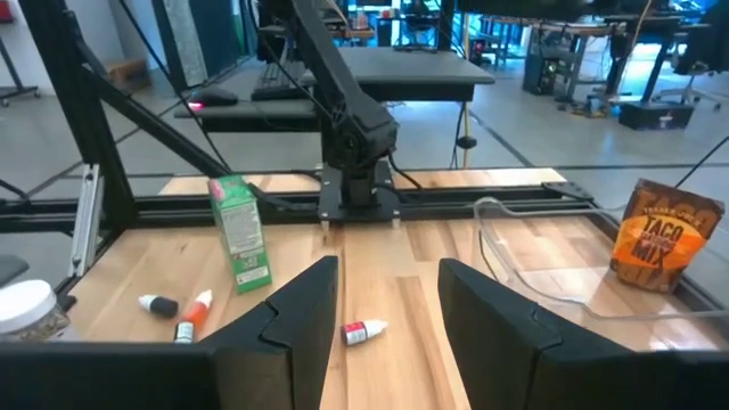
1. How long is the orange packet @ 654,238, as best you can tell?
0.121 meters
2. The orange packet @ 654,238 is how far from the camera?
0.414 meters
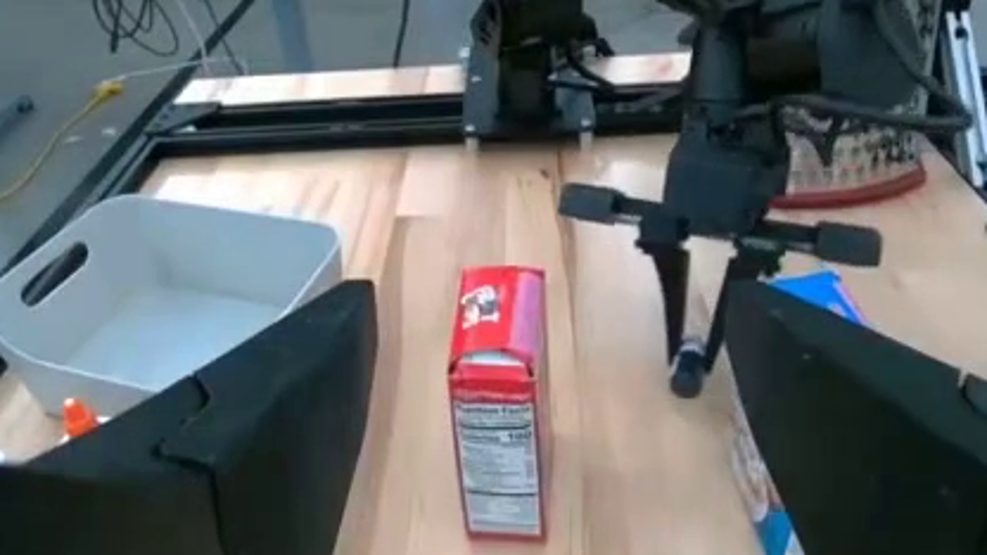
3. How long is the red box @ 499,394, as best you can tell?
0.137 meters
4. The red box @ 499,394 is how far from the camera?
0.328 meters
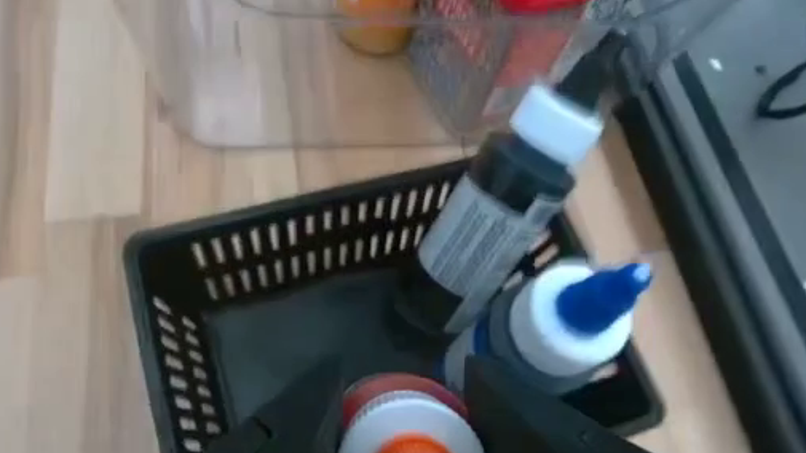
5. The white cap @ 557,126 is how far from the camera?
0.160 meters
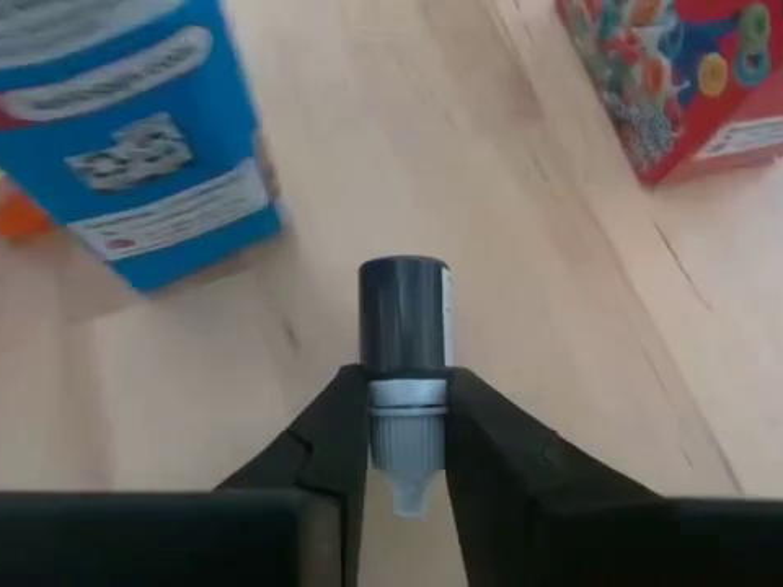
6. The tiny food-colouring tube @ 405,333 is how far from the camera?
0.096 meters
